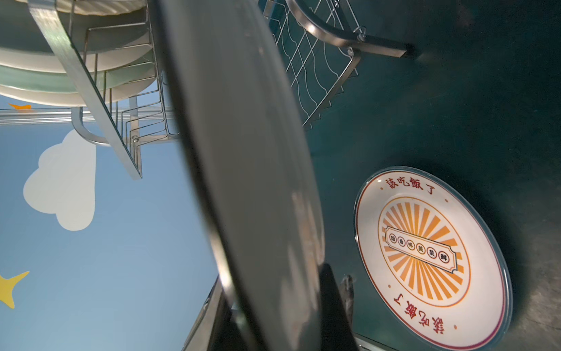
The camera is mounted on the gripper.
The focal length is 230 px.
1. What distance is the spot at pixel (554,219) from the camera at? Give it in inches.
7 inches
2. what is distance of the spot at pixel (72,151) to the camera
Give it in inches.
31 inches
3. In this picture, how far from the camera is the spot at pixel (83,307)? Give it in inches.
28 inches
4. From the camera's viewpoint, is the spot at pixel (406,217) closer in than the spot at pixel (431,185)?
no
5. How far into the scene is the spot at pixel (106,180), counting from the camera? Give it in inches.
31 inches
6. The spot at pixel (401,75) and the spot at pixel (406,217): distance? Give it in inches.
7 inches
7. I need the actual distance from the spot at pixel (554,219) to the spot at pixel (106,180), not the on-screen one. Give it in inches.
39 inches
